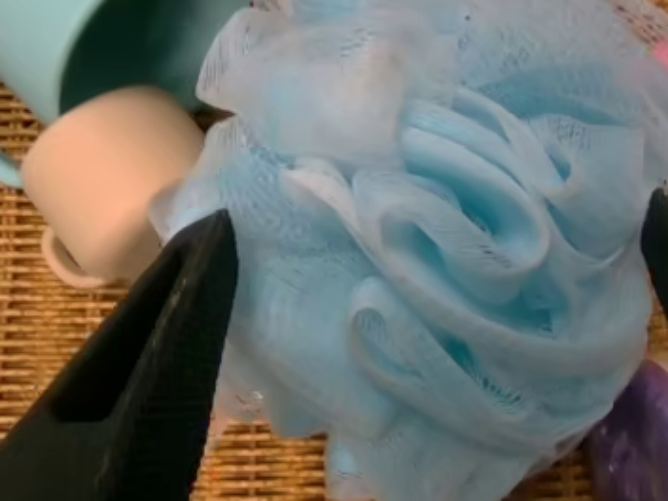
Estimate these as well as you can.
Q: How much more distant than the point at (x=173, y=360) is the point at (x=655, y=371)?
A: 8.5 centimeters
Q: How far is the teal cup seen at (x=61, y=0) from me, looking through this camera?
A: 16.5 centimeters
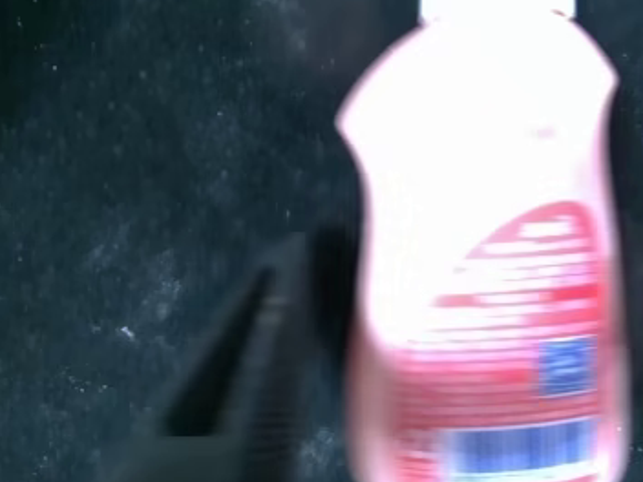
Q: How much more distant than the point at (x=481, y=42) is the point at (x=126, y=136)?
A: 3.3 centimeters
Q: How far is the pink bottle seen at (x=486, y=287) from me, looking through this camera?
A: 9.6 centimeters
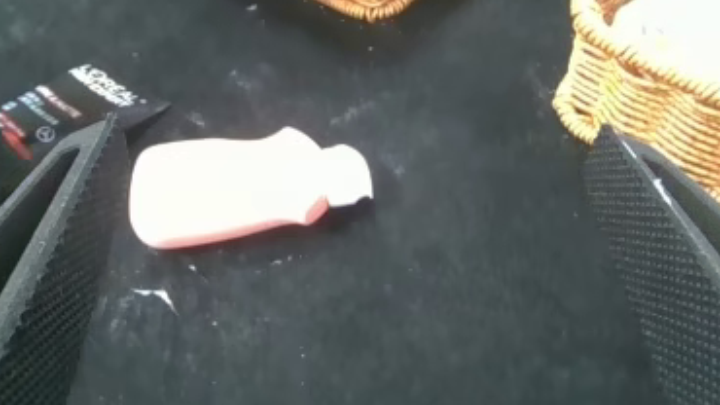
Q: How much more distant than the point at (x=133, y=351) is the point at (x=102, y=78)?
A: 8.4 centimeters
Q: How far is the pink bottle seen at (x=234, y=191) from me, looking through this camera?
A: 29.6 centimeters
